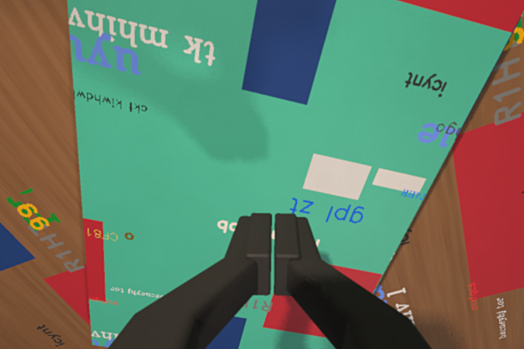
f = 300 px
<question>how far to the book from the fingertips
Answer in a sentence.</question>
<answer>Measured from the fingertips, the book is 4 cm away.</answer>
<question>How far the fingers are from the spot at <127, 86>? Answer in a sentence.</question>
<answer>The spot at <127, 86> lies roughly 7 cm from the fingertips.</answer>
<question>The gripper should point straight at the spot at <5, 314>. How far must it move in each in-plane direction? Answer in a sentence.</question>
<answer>The horizontal and vertical correction to target the spot at <5, 314> is 15 cm left and 9 cm down.</answer>
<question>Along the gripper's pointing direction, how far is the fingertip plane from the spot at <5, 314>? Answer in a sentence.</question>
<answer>Looking down the gripper's axis, the fingertips are behind the spot at <5, 314> by 4 cm.</answer>
